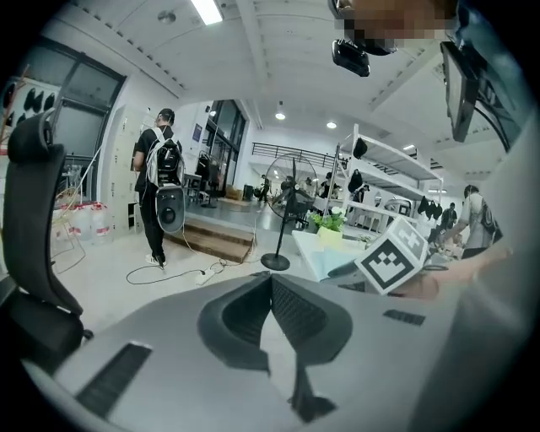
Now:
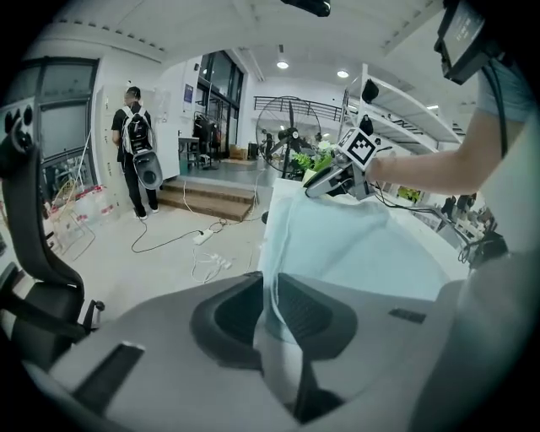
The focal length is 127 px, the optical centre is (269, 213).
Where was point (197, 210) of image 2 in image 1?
[197, 248]
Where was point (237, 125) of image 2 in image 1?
[235, 167]
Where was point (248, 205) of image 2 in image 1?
[247, 247]
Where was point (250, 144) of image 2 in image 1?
[245, 186]
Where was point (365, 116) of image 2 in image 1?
[356, 171]
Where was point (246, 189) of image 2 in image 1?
[246, 231]
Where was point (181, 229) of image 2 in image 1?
[181, 266]
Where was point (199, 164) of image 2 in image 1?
[198, 200]
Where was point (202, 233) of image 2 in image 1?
[203, 272]
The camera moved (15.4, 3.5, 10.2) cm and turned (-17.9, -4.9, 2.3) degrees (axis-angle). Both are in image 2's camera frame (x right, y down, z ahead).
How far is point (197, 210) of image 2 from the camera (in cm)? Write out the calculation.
Match in image 1: (197, 248)
Lens distortion: too large to triangulate
Estimated depth ≈ 161.5 cm
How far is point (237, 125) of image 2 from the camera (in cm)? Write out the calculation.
Match in image 1: (235, 167)
Lens distortion: too large to triangulate
Estimated depth ≈ 558.4 cm
